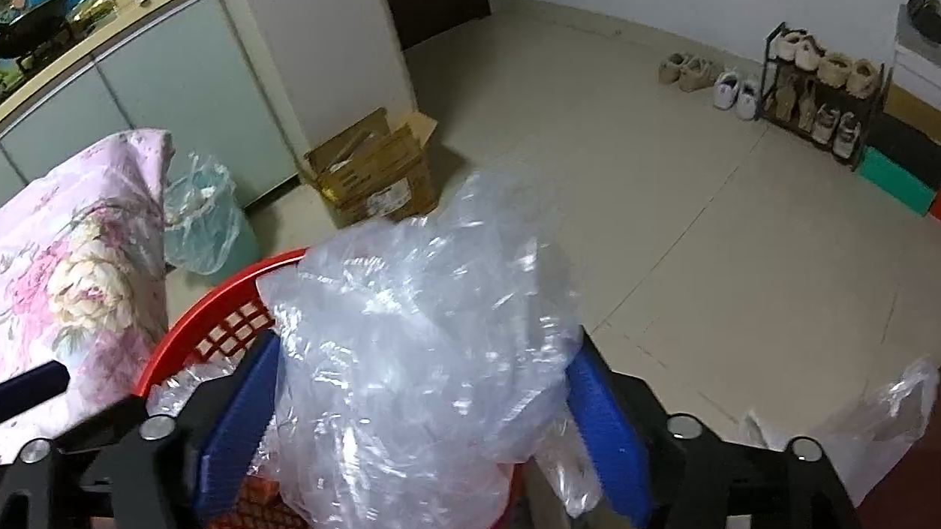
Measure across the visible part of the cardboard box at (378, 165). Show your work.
Physical size ≈ 30.0 cm
Endpoints: (310, 173), (426, 160)
Size in pixels = √((426 − 310)² + (173 − 160)²) = 117 px
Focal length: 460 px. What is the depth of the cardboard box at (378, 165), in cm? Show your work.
Depth = focal length × physical size / size in pixels = 460 × 30.0 / 117 = 117.9 cm
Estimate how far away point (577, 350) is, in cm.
10.0
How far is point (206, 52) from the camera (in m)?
1.106
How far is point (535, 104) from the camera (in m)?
1.526
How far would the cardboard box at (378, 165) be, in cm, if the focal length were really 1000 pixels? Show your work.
Depth = focal length × physical size / size in pixels = 1000 × 30.0 / 117 = 256.4 cm
